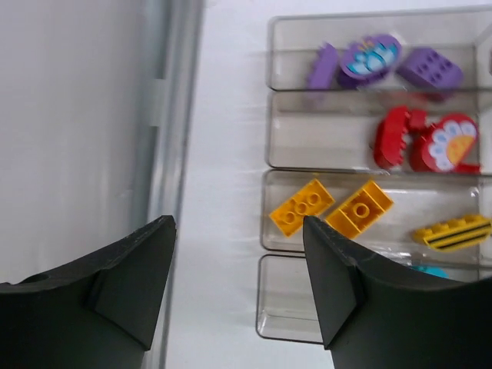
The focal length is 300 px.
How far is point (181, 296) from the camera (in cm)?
35.3
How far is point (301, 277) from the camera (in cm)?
33.3
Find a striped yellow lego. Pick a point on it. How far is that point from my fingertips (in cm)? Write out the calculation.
Where the fingertips would meet: at (236, 221), depth ≈ 14.9 cm
Striped yellow lego: at (453, 234), depth ≈ 28.3 cm
Forward = object depth - fingertip depth = 28.3 - 14.9 = 13.4 cm
Right of the fingertips ≈ 20.1 cm
Down from the fingertips ≈ 2.8 cm
Total distance = √(forward² + right² + down²) = √(13.4² + 20.1² + 2.8²) = 24.3 cm
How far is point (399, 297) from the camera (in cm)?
5.2
